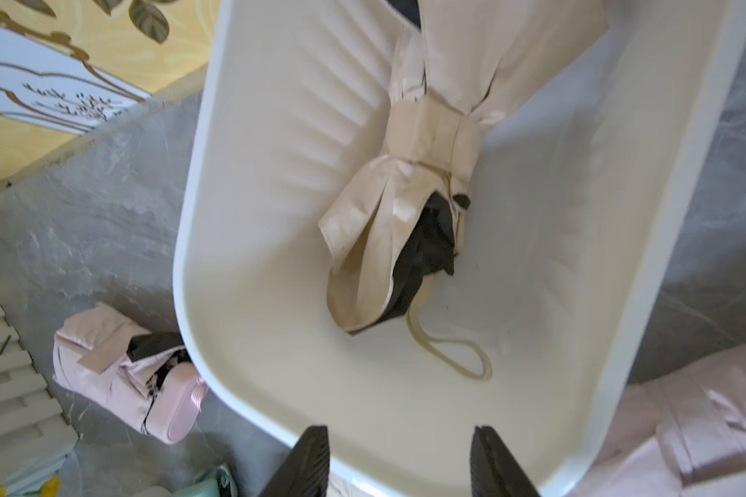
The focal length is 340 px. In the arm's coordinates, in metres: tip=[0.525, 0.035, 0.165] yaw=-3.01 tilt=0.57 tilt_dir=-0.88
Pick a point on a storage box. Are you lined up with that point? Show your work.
Storage box: pixel (184, 282)
Where the gripper would land: (465, 332)
Error right in the picture ~ -0.101 m
Error up in the picture ~ 0.039 m
Picture right, in the arm's axes = (cos(yaw), sin(yaw)) = (cos(-3.01), sin(-3.01)) = (-0.991, -0.131)
Picture up, in the arm's axes = (-sin(yaw), cos(yaw)) = (0.131, -0.991)
Move = error right * picture right + error up * picture up = -0.101 * (-0.991, -0.131) + 0.039 * (0.131, -0.991) = (0.105, -0.025) m
New position = tip + move = (0.525, 0.035) + (0.105, -0.025) = (0.630, 0.010) m
Length of the move = sqrt(0.105**2 + (-0.025)**2) = 0.108 m
Lined up (within 0.02 m)? 0.108 >= 0.02, so no
